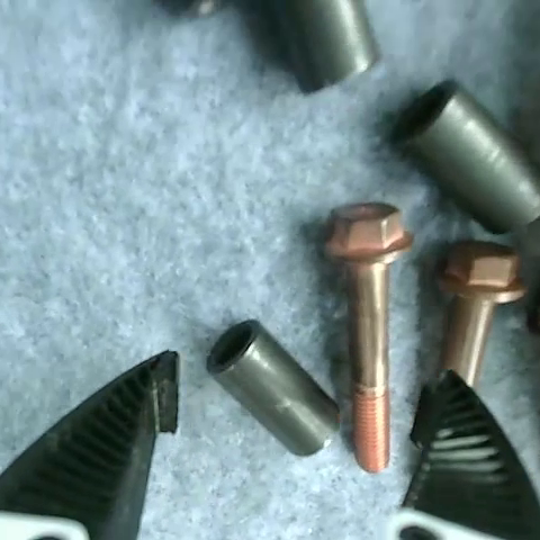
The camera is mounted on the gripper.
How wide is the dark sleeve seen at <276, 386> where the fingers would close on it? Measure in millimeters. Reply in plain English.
To grasp the dark sleeve seen at <276, 386>, the gripper must open about 16mm.
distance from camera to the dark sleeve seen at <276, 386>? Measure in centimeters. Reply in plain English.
The camera sees the dark sleeve seen at <276, 386> at a depth of 12.1cm.
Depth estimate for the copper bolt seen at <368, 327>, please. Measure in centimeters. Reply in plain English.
The camera is separated from the copper bolt seen at <368, 327> by 12.4cm.
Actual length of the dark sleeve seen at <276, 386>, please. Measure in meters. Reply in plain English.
Along its longest axis, the dark sleeve seen at <276, 386> measures 0.037m.
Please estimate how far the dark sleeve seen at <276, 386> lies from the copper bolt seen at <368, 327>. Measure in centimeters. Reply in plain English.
The 3D distance between the dark sleeve seen at <276, 386> and the copper bolt seen at <368, 327> comes to 2.7cm.
